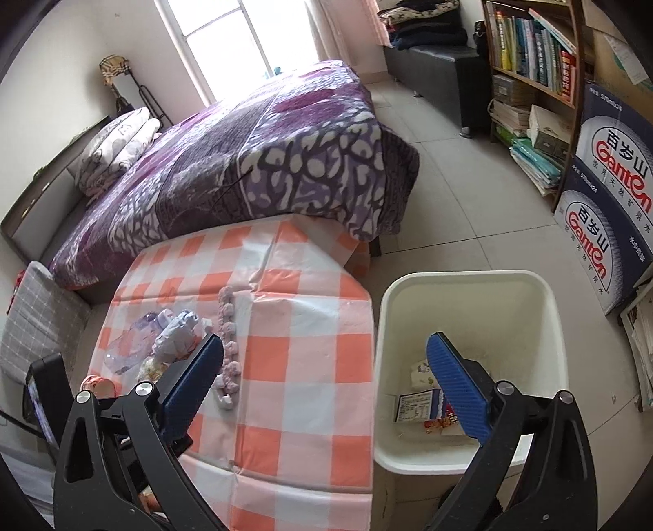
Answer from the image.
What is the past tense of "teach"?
Taught

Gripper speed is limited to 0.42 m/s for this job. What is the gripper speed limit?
The gripper speed limit is 0.42 m/s.

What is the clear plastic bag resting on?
The checked tablecloth

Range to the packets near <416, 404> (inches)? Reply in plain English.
The packets near <416, 404> sits about 15.2 inches away.

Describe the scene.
Two black gripper arms with blue pads reach over a table with an orange and white checked cloth and a pale bin holding a few items. Behind them is a bed with a purple patterned cover beside a bright window. A bookshelf and dark printed boxes stand on the right over a tiled floor.

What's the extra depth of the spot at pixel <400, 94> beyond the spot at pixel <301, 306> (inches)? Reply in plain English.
My estimate is 45.5 inches.

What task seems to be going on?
The robot seems to be clearing items from the table into the bin.

